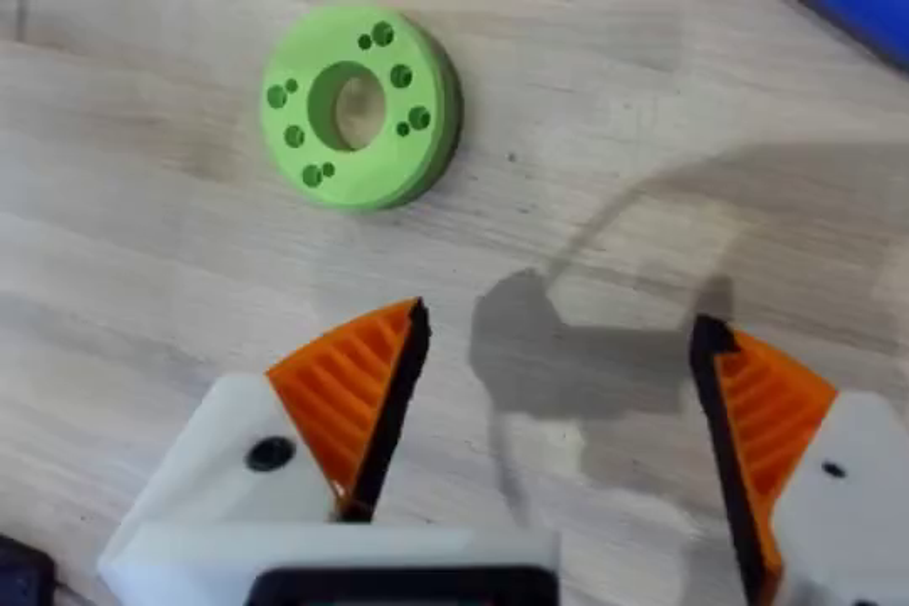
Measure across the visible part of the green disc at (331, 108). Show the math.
True span ≈ 9.0 cm
Edge pixels: (261, 108), (460, 108)
Apparent span = 460 − 261 = 199 px
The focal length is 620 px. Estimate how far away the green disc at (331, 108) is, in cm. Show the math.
Distance = focal length × true span ÷ apparent span = 620 × 9.0 ÷ 199 = 28.0 cm
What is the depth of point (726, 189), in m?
0.252
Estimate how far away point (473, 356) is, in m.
0.287
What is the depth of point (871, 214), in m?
0.240
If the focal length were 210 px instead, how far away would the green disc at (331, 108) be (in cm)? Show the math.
Distance = focal length × true span ÷ apparent span = 210 × 9.0 ÷ 199 = 9.5 cm
